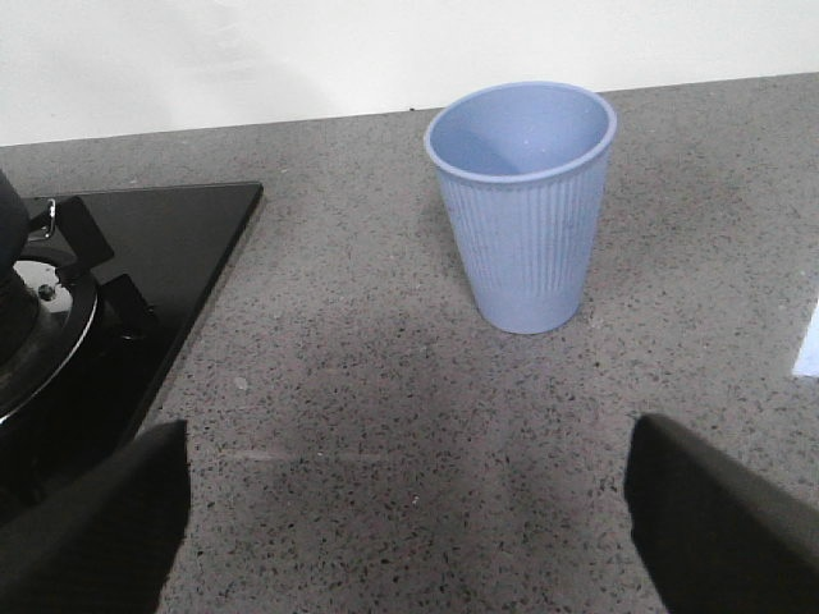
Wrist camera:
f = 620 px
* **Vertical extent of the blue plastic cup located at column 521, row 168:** 109mm.
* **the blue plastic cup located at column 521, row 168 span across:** 70mm.
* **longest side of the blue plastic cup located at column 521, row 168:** 117mm.
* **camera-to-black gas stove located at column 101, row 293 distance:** 404mm.
